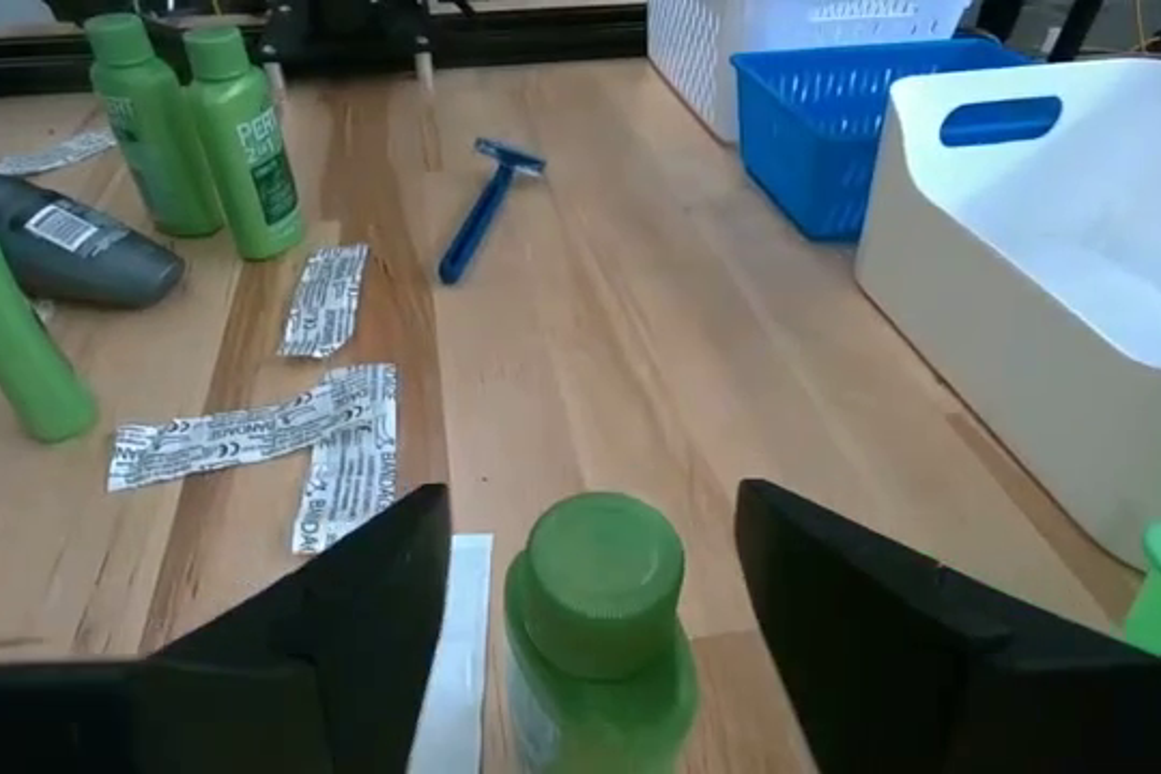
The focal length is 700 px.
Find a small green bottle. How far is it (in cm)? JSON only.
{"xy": [231, 93], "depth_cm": 28.7}
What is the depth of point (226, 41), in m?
0.280
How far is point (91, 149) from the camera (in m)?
0.426
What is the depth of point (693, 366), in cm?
27.7
